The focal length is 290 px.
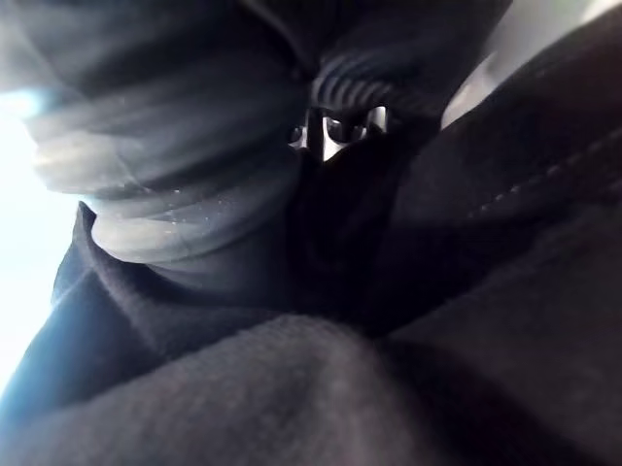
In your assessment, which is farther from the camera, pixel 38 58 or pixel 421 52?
pixel 421 52

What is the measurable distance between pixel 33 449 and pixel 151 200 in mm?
42

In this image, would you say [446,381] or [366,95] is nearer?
[446,381]

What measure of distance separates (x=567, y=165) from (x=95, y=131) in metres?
0.084

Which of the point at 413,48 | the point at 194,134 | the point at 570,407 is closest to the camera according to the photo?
the point at 570,407

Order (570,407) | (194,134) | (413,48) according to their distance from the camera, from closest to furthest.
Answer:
(570,407) → (194,134) → (413,48)

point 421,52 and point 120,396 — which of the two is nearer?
point 120,396

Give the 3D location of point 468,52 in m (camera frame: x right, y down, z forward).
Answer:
(0.041, -0.047, 0.071)

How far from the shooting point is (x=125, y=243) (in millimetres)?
58

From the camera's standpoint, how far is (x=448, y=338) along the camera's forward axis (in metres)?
0.042

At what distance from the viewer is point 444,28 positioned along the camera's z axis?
0.068 m

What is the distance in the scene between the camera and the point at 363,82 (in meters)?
0.080

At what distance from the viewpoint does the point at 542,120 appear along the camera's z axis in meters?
0.056

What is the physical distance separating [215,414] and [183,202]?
0.038m

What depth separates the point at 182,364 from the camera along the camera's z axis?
50mm

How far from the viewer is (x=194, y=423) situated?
0.041 metres

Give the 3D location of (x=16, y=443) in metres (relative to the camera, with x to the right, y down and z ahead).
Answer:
(-0.043, 0.030, 0.042)

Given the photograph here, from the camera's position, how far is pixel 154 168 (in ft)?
0.169

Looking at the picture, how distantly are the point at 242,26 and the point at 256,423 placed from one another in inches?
2.34

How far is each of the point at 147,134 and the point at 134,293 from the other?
32mm

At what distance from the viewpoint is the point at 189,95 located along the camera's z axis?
48 millimetres

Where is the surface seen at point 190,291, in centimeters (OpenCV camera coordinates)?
(-2.4, 1.0, 6.2)
